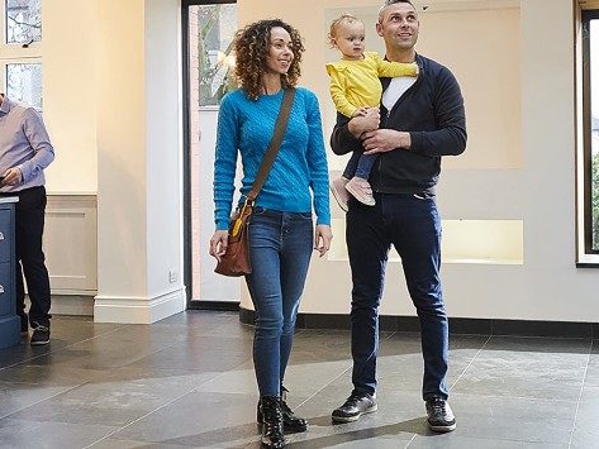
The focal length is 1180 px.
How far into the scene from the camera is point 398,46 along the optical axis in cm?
359

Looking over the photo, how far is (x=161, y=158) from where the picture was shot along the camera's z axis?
264 inches

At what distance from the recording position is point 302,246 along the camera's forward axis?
3427 millimetres

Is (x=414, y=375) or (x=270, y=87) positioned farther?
(x=414, y=375)

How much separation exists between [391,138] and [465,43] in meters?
2.90

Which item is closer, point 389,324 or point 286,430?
point 286,430

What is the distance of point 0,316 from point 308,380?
169 cm

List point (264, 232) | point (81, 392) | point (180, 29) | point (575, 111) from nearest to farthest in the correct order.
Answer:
point (264, 232), point (81, 392), point (575, 111), point (180, 29)

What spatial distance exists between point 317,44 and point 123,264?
5.37ft

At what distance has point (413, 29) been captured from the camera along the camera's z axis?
141 inches

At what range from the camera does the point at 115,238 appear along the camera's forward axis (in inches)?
260

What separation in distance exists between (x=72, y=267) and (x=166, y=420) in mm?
3156

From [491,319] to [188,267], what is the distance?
2.05 meters

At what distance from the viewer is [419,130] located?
3.67 m

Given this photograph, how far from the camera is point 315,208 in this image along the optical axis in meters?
3.56

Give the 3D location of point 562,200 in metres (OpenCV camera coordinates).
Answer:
(1.30, -0.12, 5.88)

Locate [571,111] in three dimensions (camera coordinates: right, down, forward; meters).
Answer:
(1.34, -0.55, 5.84)

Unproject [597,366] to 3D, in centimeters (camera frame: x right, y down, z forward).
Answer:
(125, 60, 499)

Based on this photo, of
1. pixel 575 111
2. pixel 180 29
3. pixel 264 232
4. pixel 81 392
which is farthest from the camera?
pixel 180 29

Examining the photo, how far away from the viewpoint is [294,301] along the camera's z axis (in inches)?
137

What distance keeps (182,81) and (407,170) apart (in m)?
3.61

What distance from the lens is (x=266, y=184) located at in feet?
10.9

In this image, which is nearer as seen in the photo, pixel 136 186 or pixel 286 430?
pixel 286 430
